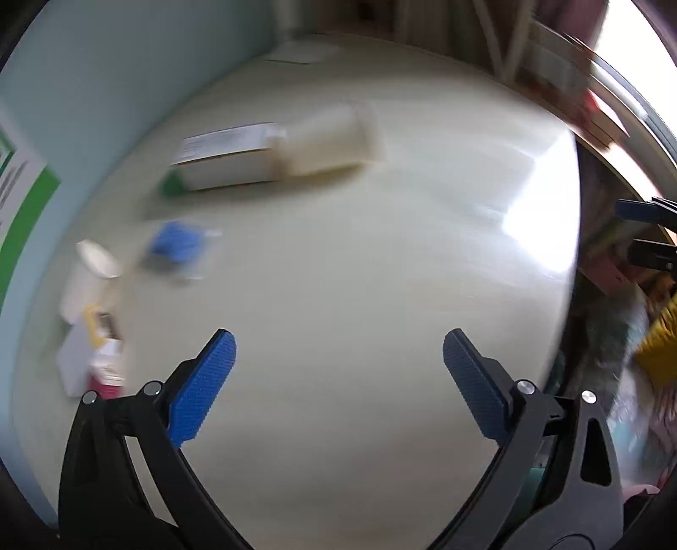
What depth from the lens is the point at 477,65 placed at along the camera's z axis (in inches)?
15.26

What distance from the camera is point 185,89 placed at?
14.55 inches

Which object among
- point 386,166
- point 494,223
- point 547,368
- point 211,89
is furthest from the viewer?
point 211,89

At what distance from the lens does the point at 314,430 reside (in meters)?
0.176

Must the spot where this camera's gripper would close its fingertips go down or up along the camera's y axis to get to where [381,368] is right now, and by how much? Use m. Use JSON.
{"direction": "down", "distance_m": 0.046}

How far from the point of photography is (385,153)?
0.939ft

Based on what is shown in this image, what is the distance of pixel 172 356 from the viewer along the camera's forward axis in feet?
0.665

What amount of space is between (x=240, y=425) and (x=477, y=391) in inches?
7.47

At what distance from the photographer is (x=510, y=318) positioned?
0.201 meters

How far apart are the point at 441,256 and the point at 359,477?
20.8 centimetres

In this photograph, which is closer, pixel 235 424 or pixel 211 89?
pixel 235 424

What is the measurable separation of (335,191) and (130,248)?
0.894ft

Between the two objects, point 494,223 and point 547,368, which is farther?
point 494,223

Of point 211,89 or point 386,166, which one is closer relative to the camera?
point 386,166

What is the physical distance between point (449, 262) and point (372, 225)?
0.081 metres

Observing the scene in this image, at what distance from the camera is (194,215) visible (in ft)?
0.879

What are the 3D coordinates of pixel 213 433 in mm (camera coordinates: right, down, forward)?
(-109, 145, 174)

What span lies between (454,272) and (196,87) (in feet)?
1.886

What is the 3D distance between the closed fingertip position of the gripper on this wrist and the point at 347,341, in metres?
0.079

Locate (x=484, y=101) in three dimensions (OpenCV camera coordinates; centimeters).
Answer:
(25.5, -29.1, 34.0)

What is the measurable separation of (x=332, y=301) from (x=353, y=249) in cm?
5.2

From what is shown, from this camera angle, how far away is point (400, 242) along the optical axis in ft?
0.781

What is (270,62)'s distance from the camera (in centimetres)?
44.0

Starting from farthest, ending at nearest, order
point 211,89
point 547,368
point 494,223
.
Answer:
point 211,89 > point 494,223 > point 547,368

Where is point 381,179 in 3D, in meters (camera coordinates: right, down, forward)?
(0.045, -0.094, 0.270)

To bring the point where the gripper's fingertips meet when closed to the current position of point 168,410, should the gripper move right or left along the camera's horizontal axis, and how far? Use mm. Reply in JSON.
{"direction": "left", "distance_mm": 50}

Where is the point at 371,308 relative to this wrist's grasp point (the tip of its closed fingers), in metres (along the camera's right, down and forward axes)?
(0.027, 0.000, 0.085)
